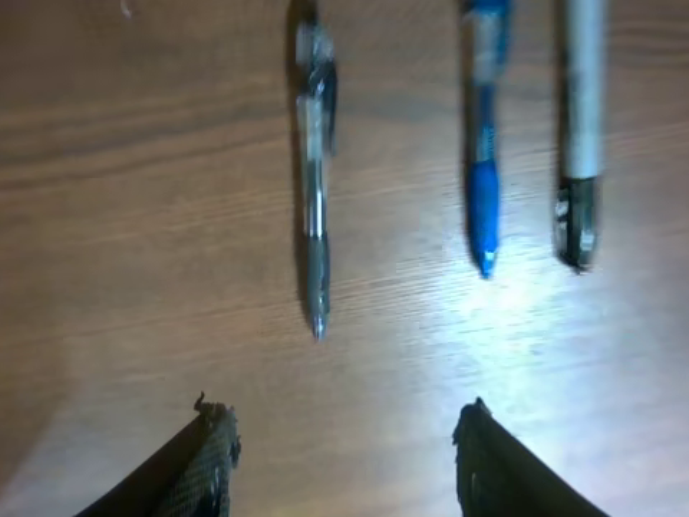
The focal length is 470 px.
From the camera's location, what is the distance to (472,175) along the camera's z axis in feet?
0.646

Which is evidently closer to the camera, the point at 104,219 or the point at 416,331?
the point at 104,219

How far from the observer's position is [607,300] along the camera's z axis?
0.243 m

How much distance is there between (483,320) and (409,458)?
0.345 feet

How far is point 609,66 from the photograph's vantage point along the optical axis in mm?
186

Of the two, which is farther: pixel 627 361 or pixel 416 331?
pixel 627 361

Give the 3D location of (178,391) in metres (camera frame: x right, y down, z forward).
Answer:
(-0.085, 0.068, 0.239)

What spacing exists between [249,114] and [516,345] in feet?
0.589

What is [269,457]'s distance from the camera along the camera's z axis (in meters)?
0.269

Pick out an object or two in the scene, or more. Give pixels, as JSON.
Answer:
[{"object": "clear pen", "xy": [315, 160]}]

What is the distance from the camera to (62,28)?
15.9cm

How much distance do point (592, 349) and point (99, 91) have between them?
269 mm

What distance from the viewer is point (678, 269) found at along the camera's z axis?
0.239m

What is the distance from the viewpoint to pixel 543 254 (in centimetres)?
22.5

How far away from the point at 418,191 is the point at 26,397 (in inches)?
8.47

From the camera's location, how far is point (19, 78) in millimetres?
165

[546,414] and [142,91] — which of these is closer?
[142,91]

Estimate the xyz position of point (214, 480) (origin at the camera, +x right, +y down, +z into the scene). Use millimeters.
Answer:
(-23, 39, 81)
